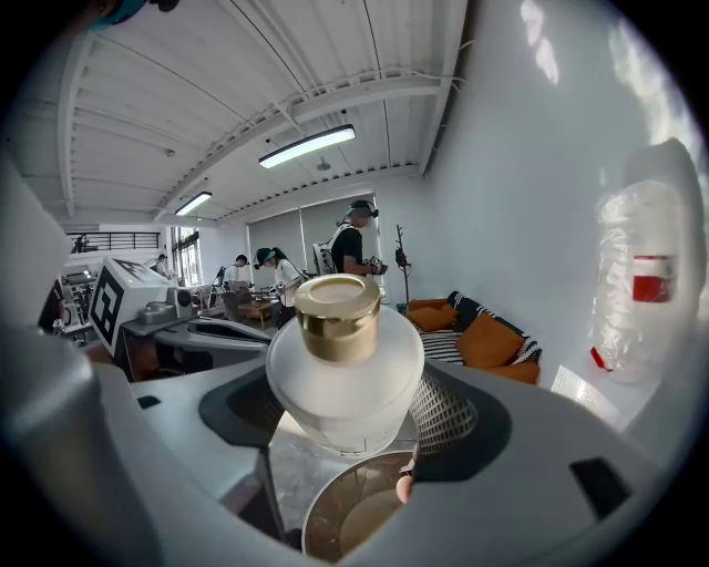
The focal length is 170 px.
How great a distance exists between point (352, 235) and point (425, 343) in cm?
118.8

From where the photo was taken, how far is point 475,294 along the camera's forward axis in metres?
1.555

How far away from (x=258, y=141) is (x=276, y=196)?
2149mm

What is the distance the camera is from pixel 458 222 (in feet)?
6.064

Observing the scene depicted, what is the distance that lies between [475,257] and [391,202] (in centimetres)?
210.7

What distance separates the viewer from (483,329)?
41.13 inches

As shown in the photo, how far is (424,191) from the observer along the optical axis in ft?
9.511

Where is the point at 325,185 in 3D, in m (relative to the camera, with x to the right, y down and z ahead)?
(-0.618, -1.936, 3.238)

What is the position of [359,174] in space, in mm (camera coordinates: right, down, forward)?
(104, -2080, 3065)

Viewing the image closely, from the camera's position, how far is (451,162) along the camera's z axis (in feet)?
5.461

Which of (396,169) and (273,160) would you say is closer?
(273,160)

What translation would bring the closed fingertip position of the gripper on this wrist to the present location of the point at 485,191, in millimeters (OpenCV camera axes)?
(1144, -797, 1018)

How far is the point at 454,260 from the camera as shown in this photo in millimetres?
2129

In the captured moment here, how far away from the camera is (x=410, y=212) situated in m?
3.022

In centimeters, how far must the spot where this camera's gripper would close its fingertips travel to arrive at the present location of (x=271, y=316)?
392.5

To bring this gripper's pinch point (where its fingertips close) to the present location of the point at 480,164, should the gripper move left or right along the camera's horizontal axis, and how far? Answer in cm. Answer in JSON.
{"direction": "right", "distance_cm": 111.2}

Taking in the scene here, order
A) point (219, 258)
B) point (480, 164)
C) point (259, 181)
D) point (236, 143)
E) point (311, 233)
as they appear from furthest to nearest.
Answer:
point (219, 258), point (311, 233), point (259, 181), point (236, 143), point (480, 164)

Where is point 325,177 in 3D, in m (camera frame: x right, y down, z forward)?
(-0.591, -2.011, 3.058)

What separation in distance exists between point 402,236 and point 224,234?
486.7cm

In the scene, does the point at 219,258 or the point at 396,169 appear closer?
the point at 396,169

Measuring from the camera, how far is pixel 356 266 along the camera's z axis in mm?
1352

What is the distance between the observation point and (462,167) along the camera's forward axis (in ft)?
4.689

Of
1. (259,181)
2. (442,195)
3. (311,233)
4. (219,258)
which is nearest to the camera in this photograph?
(442,195)

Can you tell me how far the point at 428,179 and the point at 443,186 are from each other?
86.5 centimetres

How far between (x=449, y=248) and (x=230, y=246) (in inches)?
206.75

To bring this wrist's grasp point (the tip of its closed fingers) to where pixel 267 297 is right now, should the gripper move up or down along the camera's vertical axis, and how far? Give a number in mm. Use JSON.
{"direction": "down", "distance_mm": 460}

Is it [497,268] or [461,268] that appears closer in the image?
[497,268]
